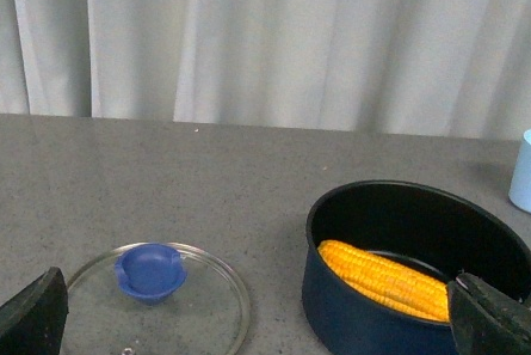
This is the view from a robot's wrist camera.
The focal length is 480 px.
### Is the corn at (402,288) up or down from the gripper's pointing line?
Down.

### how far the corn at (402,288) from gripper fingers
12.0 inches.

